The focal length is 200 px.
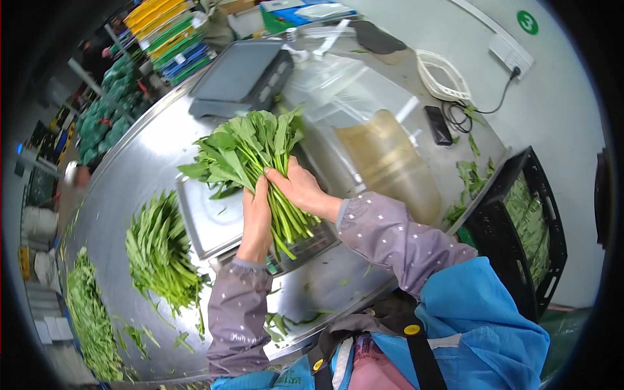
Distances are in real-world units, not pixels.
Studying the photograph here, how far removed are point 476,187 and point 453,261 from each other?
0.543 metres

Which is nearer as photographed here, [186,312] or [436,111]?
[186,312]

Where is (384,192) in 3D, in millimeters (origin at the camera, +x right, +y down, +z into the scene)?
(218, -20, 521)

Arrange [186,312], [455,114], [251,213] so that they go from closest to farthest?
1. [251,213]
2. [186,312]
3. [455,114]

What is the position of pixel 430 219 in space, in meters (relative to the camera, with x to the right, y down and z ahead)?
(0.359, 0.058, 0.494)

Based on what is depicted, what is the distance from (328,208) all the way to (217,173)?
0.763ft

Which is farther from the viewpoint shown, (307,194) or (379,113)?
(379,113)

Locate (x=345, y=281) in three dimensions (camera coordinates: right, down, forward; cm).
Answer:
(10.1, 21.2, 47.6)

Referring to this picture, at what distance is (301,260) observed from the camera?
0.464 metres

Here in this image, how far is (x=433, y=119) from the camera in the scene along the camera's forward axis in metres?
0.583

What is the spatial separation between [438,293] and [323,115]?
579 mm

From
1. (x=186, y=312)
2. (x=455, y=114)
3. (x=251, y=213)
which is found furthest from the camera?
(x=455, y=114)

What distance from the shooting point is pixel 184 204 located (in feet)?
1.423

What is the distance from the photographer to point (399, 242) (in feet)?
0.802

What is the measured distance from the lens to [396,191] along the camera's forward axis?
1.692 feet

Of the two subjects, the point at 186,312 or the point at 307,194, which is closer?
the point at 307,194

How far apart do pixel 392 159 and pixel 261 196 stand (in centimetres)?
41.6

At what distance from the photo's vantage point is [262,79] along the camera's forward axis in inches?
21.25

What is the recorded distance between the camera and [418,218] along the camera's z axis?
496 mm

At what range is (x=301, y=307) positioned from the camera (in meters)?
0.468

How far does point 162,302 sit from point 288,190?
0.590m

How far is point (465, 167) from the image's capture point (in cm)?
53.6

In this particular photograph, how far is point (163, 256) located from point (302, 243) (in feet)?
1.318
